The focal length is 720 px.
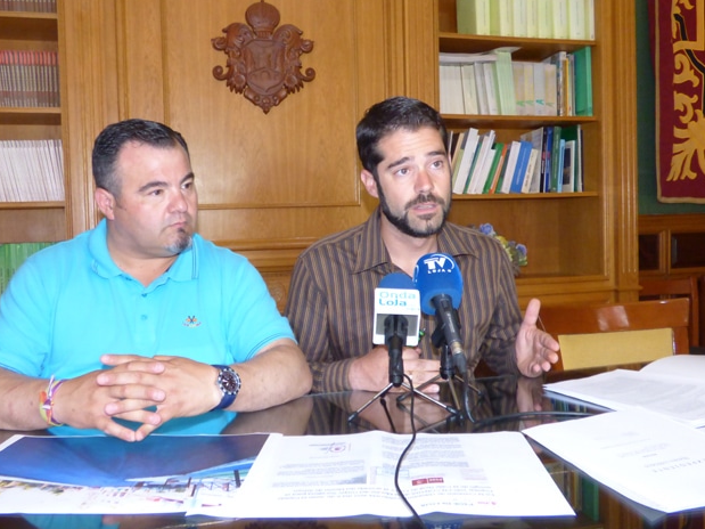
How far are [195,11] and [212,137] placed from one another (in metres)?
0.47

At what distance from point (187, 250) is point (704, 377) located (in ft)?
3.59

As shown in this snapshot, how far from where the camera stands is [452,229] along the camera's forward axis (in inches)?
79.7

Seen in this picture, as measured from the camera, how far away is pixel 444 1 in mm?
3226

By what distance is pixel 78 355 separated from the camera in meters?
1.47

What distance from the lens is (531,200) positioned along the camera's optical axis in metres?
3.45

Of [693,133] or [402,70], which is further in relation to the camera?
[693,133]

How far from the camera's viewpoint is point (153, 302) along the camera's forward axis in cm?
155

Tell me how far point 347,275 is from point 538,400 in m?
0.72

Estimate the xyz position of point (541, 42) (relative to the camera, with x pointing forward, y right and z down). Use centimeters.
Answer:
(303, 80, -94)

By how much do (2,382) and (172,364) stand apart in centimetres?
32

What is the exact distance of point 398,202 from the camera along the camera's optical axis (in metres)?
1.83

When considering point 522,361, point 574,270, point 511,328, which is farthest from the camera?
point 574,270

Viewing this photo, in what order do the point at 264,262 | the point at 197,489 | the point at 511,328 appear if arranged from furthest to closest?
the point at 264,262 → the point at 511,328 → the point at 197,489

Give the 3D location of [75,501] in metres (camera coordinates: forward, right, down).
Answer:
(0.79, -0.31, 0.26)

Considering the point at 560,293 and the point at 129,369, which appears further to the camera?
the point at 560,293

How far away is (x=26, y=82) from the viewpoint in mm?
2615

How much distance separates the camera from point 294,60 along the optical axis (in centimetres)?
276

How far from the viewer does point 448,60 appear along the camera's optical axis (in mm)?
3017

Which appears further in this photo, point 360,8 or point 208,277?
point 360,8

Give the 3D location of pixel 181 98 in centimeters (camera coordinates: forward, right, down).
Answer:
(266, -64, -62)

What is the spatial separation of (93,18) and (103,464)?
2036mm

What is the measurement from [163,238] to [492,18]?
2048mm
